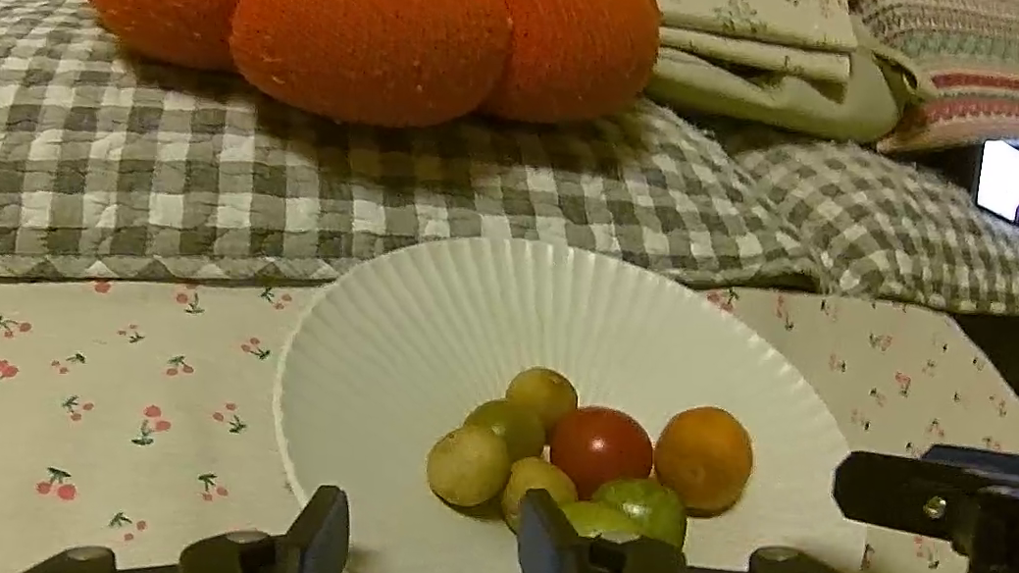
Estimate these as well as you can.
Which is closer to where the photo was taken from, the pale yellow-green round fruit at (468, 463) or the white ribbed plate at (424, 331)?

the pale yellow-green round fruit

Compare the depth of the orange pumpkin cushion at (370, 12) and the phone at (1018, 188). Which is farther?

the phone

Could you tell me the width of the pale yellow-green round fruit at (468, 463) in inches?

1.1 inches

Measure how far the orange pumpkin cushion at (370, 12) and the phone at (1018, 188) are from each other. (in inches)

25.0 inches

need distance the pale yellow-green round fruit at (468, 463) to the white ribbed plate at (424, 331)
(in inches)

2.9 inches

